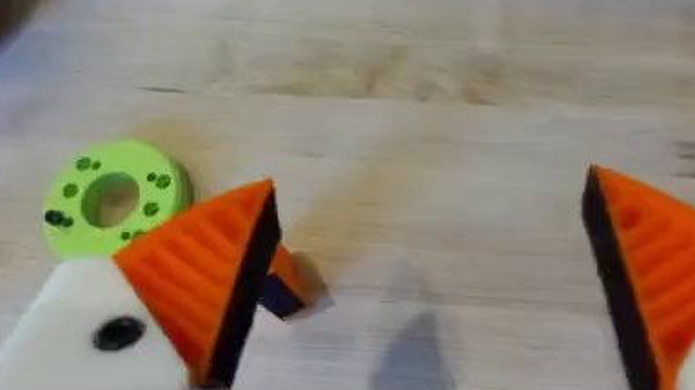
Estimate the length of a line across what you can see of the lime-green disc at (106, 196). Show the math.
True span ≈ 8.8 cm
Edges: (45, 235), (168, 157)
Apparent span = sqrt((168 - 45)^2 + (235 - 157)^2) = 146 px
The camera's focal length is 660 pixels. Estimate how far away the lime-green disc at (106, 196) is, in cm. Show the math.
Depth = focal length * true span / apparent span = 660 * 8.8 / 146 = 39.8 cm
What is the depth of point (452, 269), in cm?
41.0
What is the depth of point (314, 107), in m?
0.464
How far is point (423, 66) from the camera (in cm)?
47.2
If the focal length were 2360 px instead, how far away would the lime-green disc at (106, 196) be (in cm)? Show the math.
Depth = focal length * true span / apparent span = 2360 * 8.8 / 146 = 142.2 cm
